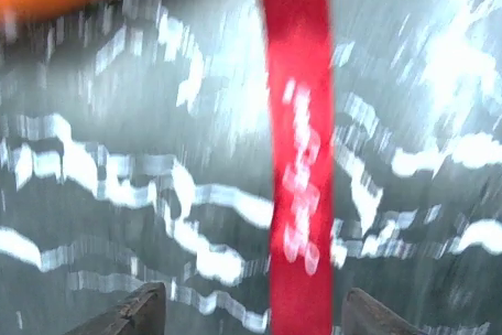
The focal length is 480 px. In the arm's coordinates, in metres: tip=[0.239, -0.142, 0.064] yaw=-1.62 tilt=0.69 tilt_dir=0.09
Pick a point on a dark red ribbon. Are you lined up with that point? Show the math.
Dark red ribbon: pixel (301, 235)
Spot straight below the gripper: (266, 258)
Gap right in the image ≈ 0.014 m
Gap up in the image ≈ 0.011 m
Image right, in the arm's axes = (cos(yaw), sin(yaw)) = (cos(-1.62), sin(-1.62)) = (-0.049, -0.999)
Image up, in the arm's axes = (-sin(yaw), cos(yaw)) = (0.999, -0.049)
Move = gap right × image right + gap up × image up = 0.014 × (-0.049, -0.999) + 0.011 × (0.999, -0.049) = (0.010, -0.015) m
New position = tip + move = (0.239, -0.142) + (0.010, -0.015) = (0.249, -0.157) m
Length of the move = √(0.010² + (-0.015)²) = 0.018 m
Lined up (within 0.02 m)? 0.018 < 0.02, so yes
